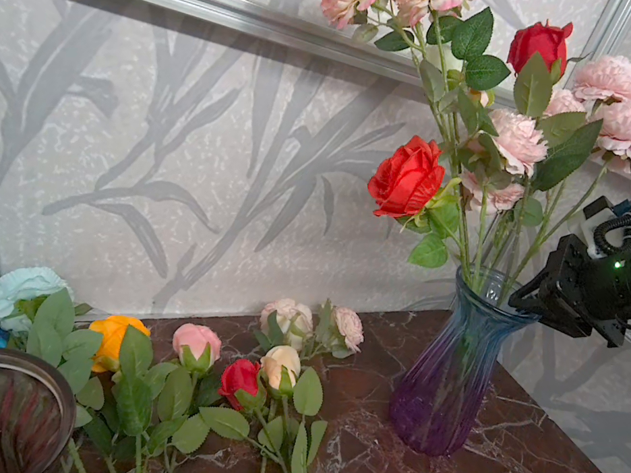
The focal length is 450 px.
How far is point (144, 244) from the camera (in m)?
0.610
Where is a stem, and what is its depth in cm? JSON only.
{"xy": [83, 465], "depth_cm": 43.1}
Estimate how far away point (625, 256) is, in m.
0.414
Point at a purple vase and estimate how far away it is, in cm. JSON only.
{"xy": [439, 395], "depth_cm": 55.9}
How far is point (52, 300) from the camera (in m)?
0.459
